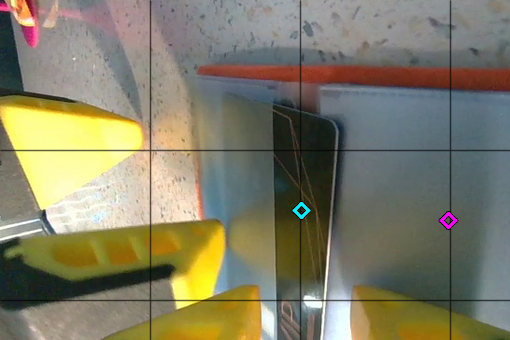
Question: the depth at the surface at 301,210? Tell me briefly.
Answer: The surface at 301,210 sits about 11.3 cm away.

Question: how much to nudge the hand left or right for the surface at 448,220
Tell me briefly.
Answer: My estimate is 3.1 cm right.

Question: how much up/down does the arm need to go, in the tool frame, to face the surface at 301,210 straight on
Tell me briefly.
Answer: I'd say 1.0 cm up.

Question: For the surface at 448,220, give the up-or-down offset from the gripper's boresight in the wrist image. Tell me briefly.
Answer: It's 2.7 cm up.

